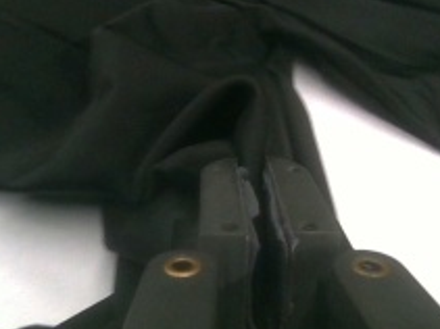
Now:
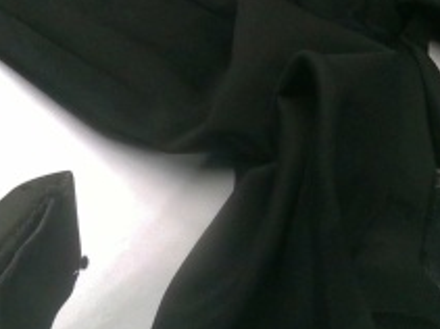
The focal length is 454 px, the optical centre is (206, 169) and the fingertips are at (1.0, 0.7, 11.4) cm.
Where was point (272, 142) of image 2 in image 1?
[132, 183]
